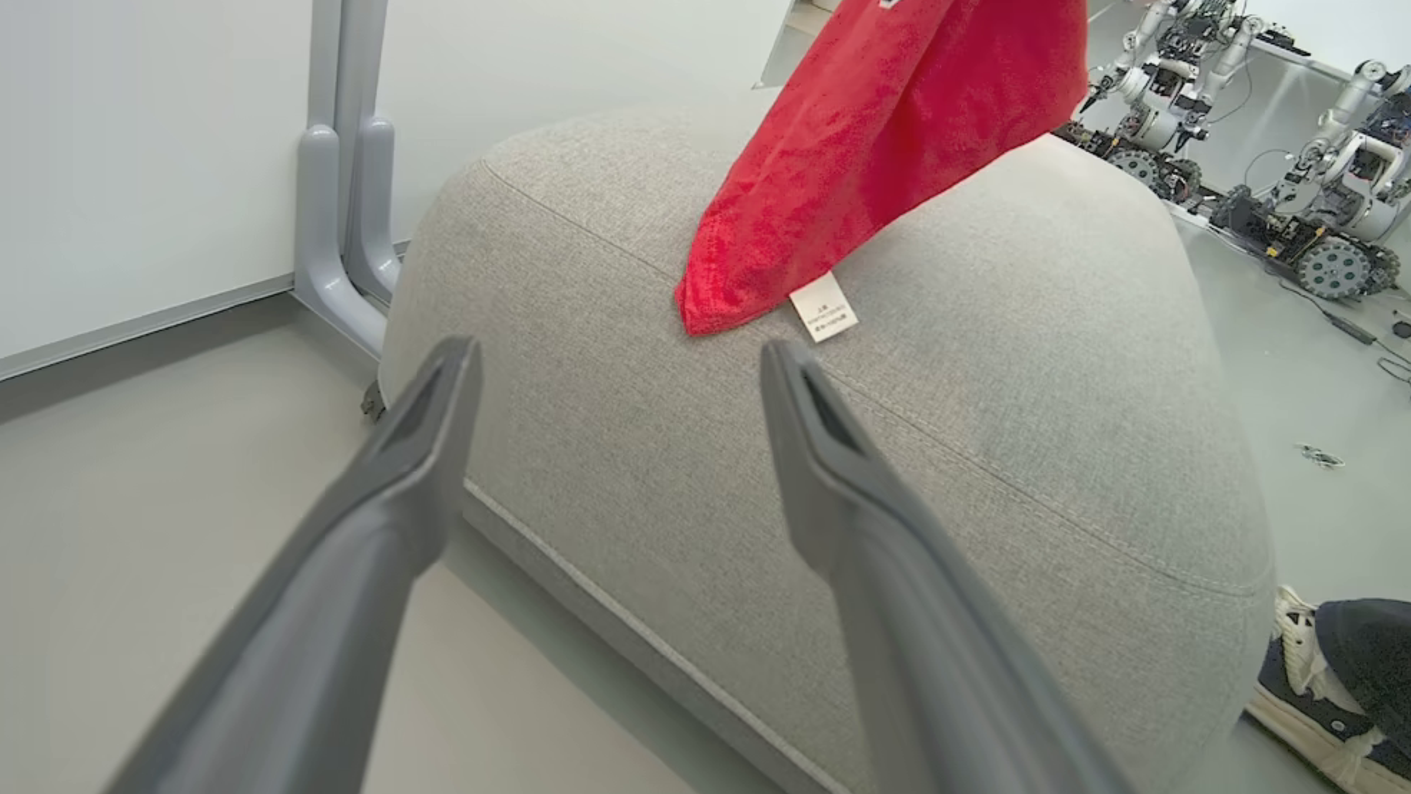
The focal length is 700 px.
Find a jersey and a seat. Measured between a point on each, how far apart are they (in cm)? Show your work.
Jersey: pixel (916, 88), depth ≈ 34.1 cm
Seat: pixel (619, 361), depth ≈ 41.8 cm
Gap across the image ≈ 19.7 cm
Depth gap = 41.8 - 34.1 = 7.7 cm
Distance = sqrt(gap across the image^2 + depth gap^2) = sqrt(19.7^2 + 7.7^2) = 21.2 cm
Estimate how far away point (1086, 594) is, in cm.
32.5
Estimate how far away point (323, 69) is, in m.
0.65
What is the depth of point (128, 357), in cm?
69.0
